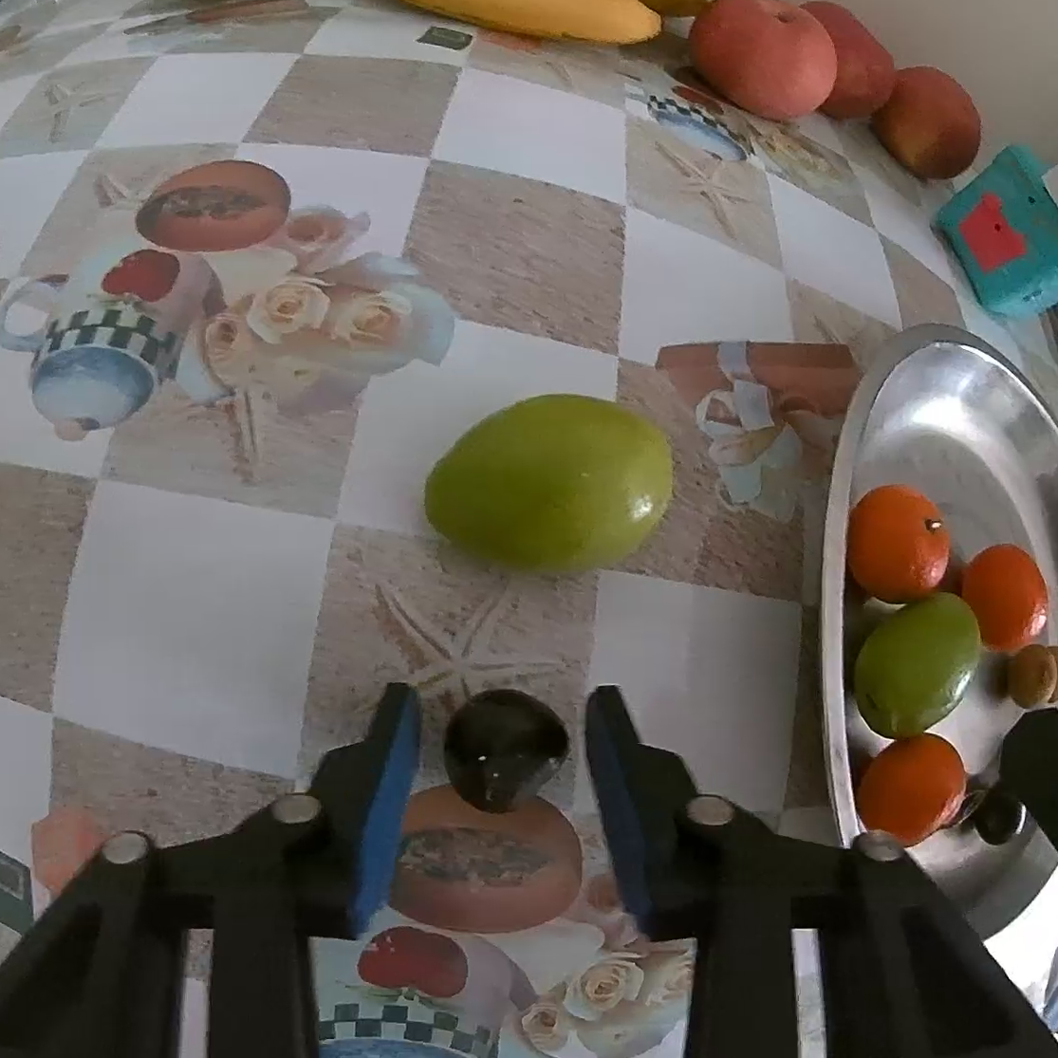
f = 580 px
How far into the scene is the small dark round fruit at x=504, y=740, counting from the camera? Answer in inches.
4.4 inches
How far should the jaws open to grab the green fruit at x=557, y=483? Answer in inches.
1.4 inches
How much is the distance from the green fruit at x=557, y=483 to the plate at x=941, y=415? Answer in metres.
0.181 metres
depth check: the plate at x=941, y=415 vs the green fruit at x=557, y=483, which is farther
the plate
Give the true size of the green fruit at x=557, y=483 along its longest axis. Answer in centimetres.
5.1 centimetres
